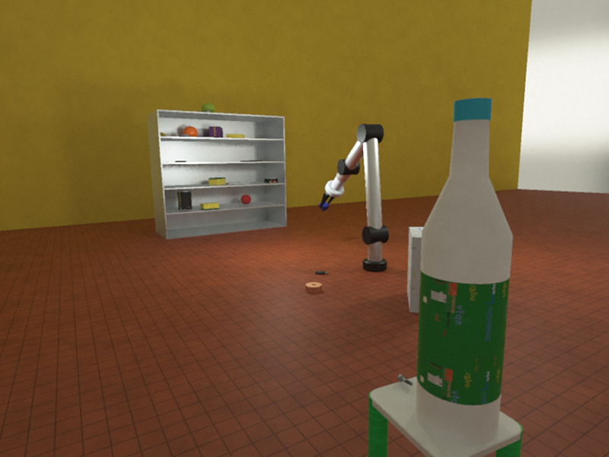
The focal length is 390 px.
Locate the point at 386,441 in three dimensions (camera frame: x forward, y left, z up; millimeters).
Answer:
(426, -90, -233)

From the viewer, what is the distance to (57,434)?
1.884 feet

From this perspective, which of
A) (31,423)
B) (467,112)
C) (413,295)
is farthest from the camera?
(413,295)

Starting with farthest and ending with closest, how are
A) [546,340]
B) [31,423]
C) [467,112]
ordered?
[546,340], [31,423], [467,112]

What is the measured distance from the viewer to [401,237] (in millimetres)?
2038

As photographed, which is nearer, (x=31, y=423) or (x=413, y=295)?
(x=31, y=423)

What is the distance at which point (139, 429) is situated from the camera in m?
0.583

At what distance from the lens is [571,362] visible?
0.755 meters

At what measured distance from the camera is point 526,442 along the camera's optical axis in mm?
544

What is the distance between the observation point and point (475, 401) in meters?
0.338

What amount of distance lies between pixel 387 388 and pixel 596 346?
0.649m

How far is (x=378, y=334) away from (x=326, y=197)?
952mm

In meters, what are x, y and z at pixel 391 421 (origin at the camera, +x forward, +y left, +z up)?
(0.388, -0.087, -0.192)

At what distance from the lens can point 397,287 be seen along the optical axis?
122.3cm

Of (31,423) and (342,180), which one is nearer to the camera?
(31,423)

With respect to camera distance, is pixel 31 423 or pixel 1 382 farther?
pixel 1 382

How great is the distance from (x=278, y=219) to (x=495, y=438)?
2198mm

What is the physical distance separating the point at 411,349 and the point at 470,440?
0.482 metres

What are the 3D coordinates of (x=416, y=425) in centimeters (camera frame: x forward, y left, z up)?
(37.4, -10.7, -19.0)

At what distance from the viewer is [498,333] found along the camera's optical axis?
33.3cm

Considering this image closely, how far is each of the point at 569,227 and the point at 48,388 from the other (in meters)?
2.557

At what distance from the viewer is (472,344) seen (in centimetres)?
33.0

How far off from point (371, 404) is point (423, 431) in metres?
0.067
